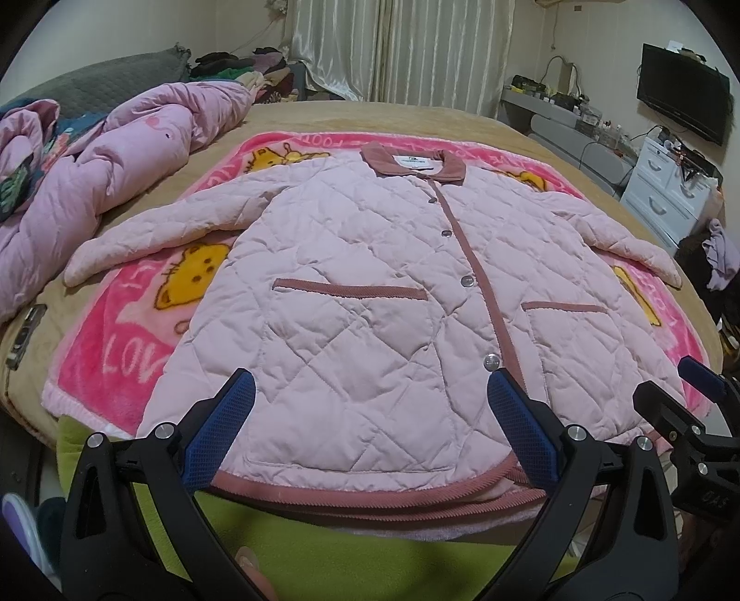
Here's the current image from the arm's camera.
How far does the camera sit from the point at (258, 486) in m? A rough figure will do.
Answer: The point at (258, 486) lies at roughly 0.14 metres from the camera.
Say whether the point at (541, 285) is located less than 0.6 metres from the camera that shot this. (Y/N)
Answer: Y
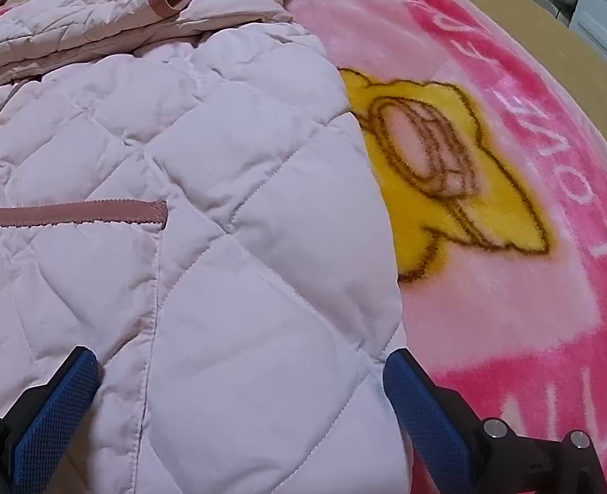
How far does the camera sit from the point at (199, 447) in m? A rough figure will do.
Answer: The point at (199, 447) lies at roughly 0.08 metres from the camera.
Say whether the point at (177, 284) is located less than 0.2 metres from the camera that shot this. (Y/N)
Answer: Y
